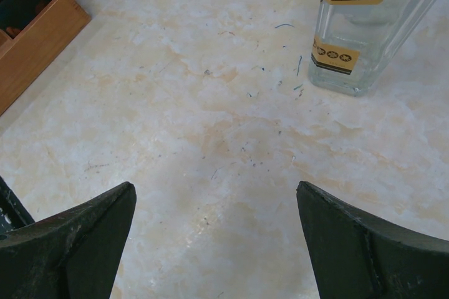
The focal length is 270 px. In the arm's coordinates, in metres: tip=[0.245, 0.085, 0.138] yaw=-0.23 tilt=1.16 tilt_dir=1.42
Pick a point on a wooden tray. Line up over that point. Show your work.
Wooden tray: pixel (14, 55)
Going straight down, the gripper lands at: (241, 206)
Error right in the image ≈ -0.270 m
Error up in the image ≈ 0.181 m
Image right, in the arm's axes = (cos(yaw), sin(yaw)) = (cos(-0.23), sin(-0.23)) = (0.974, -0.228)
Image up, in the arm's axes = (-sin(yaw), cos(yaw)) = (0.228, 0.974)
Move = error right × image right + error up × image up = -0.270 × (0.974, -0.228) + 0.181 × (0.228, 0.974) = (-0.222, 0.238) m
New position = tip + move = (0.245, 0.085) + (-0.222, 0.238) = (0.023, 0.323) m
Distance to move = √((-0.222)² + 0.238²) = 0.325 m
Lined up to begin with (within 0.02 m)? 0.325 ≥ 0.02, so no
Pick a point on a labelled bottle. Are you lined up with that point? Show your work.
Labelled bottle: pixel (358, 37)
Going straight down, the gripper lands at: (241, 206)
Error right in the image ≈ 0.098 m
Error up in the image ≈ 0.112 m
Image right, in the arm's axes = (cos(yaw), sin(yaw)) = (cos(-0.23), sin(-0.23)) = (0.974, -0.228)
Image up, in the arm's axes = (-sin(yaw), cos(yaw)) = (0.228, 0.974)
Move = error right × image right + error up × image up = 0.098 × (0.974, -0.228) + 0.112 × (0.228, 0.974) = (0.121, 0.087) m
New position = tip + move = (0.245, 0.085) + (0.121, 0.087) = (0.366, 0.172) m
Distance to move = √(0.121² + 0.087²) = 0.149 m
Lined up (within 0.02 m)? 0.149 ≥ 0.02, so no
